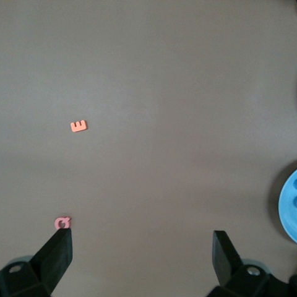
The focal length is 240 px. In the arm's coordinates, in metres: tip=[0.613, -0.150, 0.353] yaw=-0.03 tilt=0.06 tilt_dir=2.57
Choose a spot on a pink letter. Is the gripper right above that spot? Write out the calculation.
Pink letter: at (62, 222)
Spot straight below the gripper: (162, 170)
Offset right in the picture ≈ -0.227 m
Offset up in the picture ≈ -0.116 m
Picture right, in the arm's axes = (cos(yaw), sin(yaw)) = (cos(-0.03), sin(-0.03)) = (1.000, -0.030)
Picture up, in the arm's axes = (-sin(yaw), cos(yaw)) = (0.030, 1.000)
Move = offset right × picture right + offset up × picture up = -0.227 × (1.000, -0.030) + (-0.116) × (0.030, 1.000) = (-0.230, -0.109) m
Goal = tip + move = (0.613, -0.150) + (-0.230, -0.109) = (0.383, -0.259) m
Length of the move = √((-0.230)² + (-0.109)²) = 0.255 m
Lined up (within 0.02 m)? 0.255 ≥ 0.02, so no
